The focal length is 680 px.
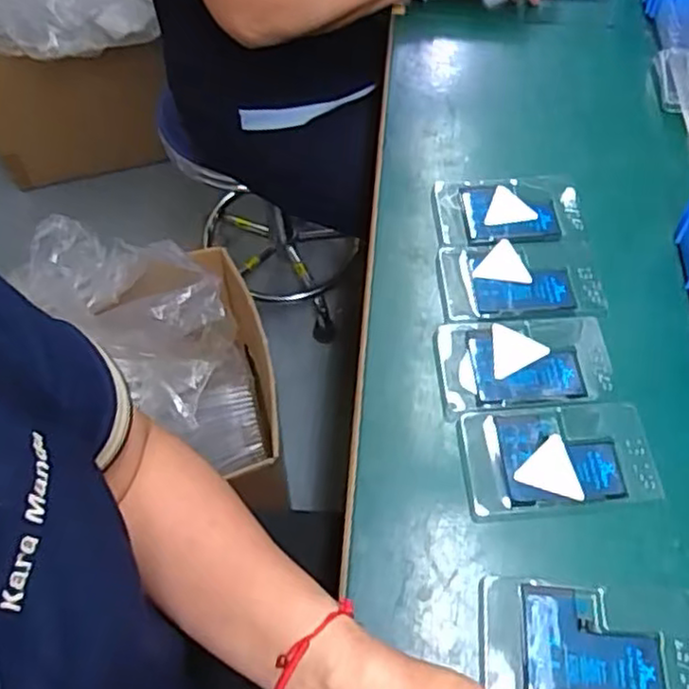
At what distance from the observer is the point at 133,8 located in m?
1.163

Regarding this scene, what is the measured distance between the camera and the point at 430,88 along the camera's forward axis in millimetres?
686

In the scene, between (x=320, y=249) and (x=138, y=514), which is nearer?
(x=138, y=514)

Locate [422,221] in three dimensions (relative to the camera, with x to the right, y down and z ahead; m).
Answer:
(0.069, -0.107, 0.586)

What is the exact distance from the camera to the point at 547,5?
2.439ft

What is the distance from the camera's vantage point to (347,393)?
4.501 ft

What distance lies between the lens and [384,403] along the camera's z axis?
0.505 meters

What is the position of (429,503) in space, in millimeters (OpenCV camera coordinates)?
(57, 105, 462)

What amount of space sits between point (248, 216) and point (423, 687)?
1.144 meters

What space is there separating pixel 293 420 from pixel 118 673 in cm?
106.7

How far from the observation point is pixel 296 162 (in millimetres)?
869

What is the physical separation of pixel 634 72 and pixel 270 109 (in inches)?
16.98

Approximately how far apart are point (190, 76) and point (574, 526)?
68.4cm

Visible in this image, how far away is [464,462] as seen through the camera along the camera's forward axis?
47.4cm

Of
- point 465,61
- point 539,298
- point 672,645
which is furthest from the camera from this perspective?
point 465,61

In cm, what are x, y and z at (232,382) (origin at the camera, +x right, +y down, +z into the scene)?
(-17.5, 5.8, 110.1)

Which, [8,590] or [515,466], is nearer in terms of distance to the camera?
[8,590]

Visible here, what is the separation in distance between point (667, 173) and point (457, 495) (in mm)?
373

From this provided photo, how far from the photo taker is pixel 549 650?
1.344 feet

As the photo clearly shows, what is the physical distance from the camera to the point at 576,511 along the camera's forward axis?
447mm

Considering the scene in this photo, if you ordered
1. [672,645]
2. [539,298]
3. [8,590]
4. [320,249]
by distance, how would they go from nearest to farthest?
1. [8,590]
2. [672,645]
3. [539,298]
4. [320,249]

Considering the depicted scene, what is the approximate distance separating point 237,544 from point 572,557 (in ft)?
0.681

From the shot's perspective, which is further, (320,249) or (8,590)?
(320,249)
